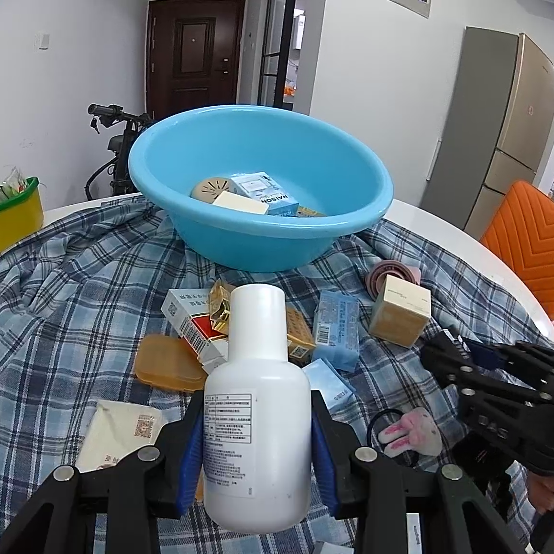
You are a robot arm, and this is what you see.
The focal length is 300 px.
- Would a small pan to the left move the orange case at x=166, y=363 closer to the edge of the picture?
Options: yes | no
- no
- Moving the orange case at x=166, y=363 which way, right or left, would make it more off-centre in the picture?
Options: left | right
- left
